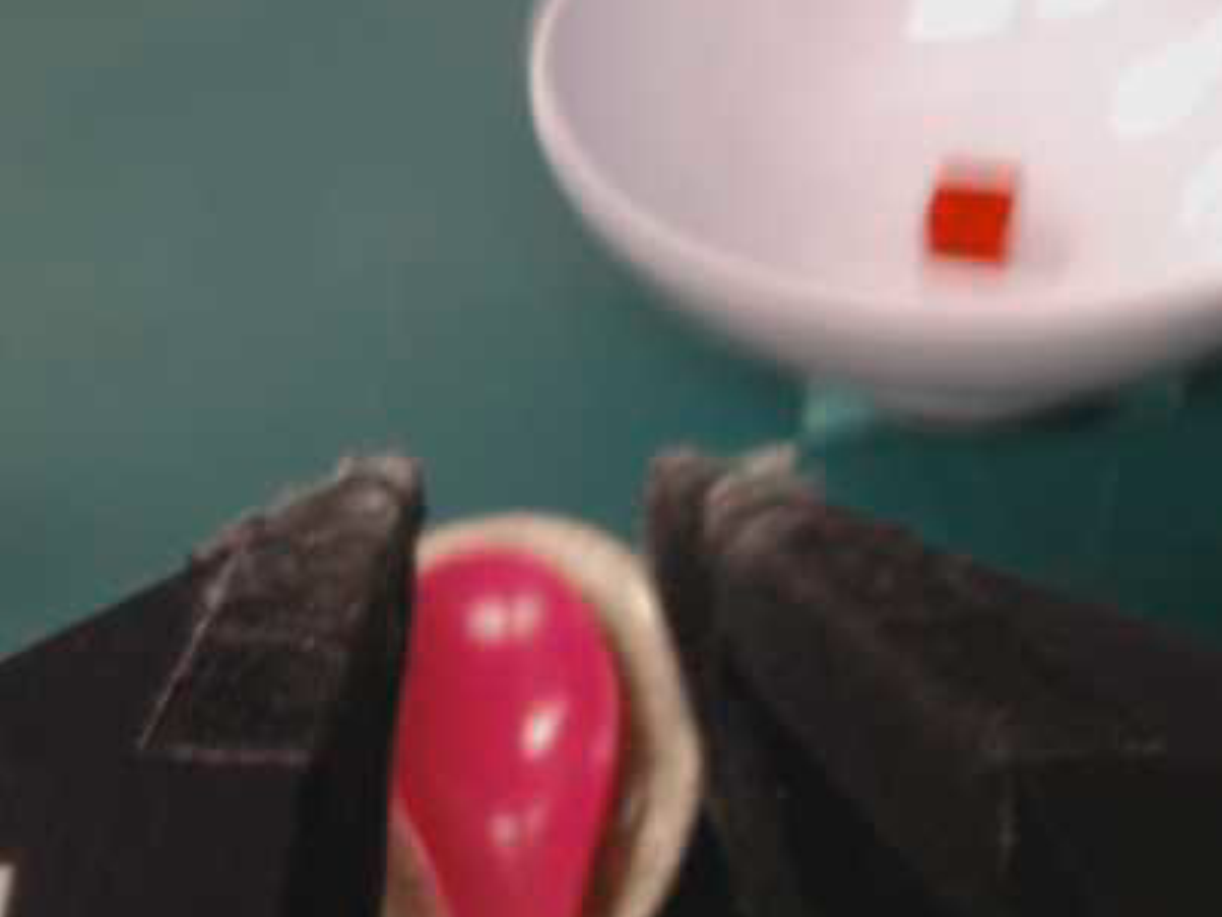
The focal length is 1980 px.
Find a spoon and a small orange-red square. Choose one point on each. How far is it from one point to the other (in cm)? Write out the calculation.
Spoon: pixel (504, 757), depth ≈ 29.5 cm
Small orange-red square: pixel (973, 202), depth ≈ 35.0 cm
Gap in the image plane ≈ 12.4 cm
Depth gap = 35.0 - 29.5 = 5.5 cm
Straight-line distance = sqrt(gap in the image plane^2 + depth gap^2) = sqrt(12.4^2 + 5.5^2) = 13.6 cm
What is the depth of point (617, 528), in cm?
35.1
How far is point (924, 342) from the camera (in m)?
0.286
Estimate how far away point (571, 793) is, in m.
0.288
